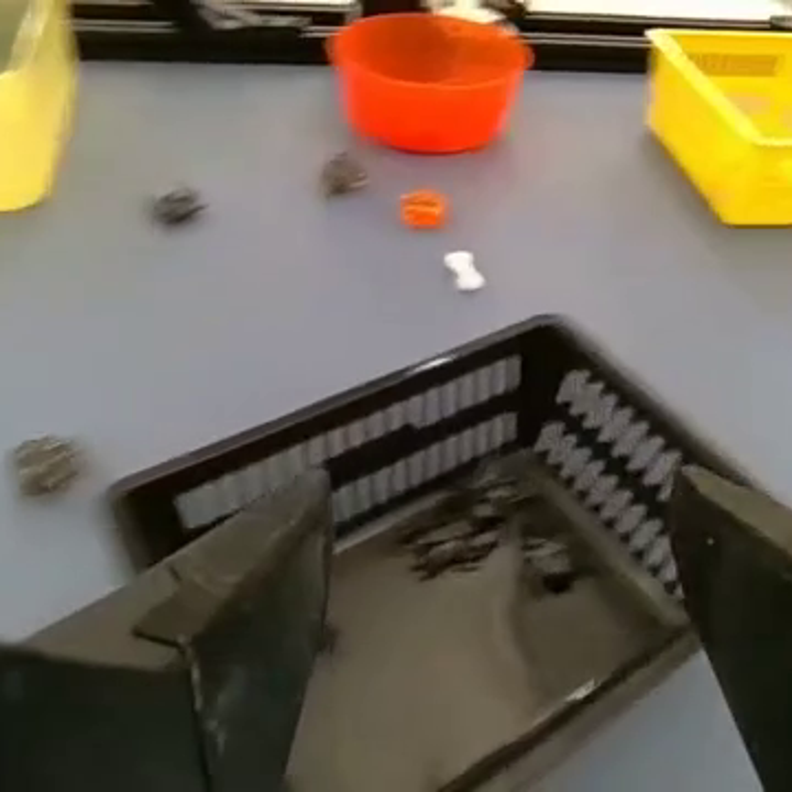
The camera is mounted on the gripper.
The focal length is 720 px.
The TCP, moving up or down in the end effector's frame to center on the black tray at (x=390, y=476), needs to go 2.0 inches down.
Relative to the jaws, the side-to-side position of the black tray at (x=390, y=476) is 0.9 inches left.
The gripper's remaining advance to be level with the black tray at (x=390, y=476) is 4.5 inches.
